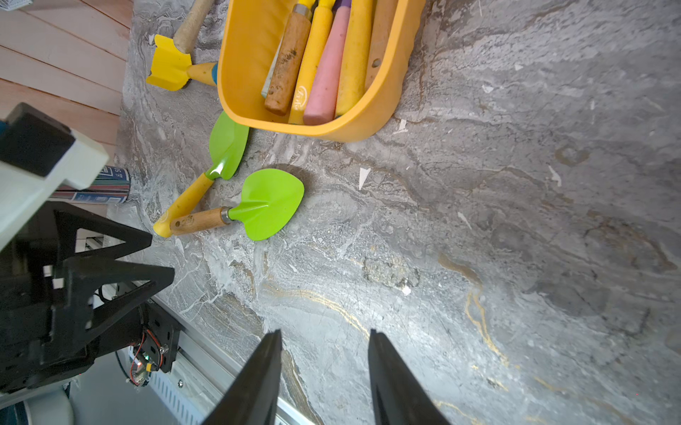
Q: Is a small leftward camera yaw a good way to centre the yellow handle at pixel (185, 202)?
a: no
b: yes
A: b
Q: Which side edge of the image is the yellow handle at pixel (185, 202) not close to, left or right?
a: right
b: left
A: a
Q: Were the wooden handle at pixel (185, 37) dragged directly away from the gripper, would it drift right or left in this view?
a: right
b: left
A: b
